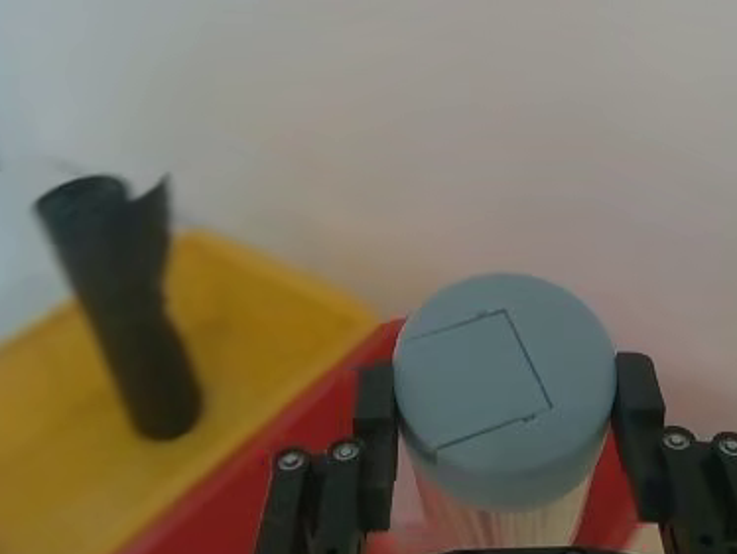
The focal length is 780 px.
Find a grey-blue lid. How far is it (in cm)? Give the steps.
Location: (499, 379)
Edge pixels: (504, 275), (504, 509)
Apparent size = 509 − 275 = 234 px
Real size ≈ 4.9 cm
Distance = focal length × real size ÷ apparent size = 780 × 4.9 ÷ 234 = 16.3 cm
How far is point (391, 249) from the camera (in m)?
0.560
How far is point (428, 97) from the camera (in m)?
0.479
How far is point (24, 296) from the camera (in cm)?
53.3
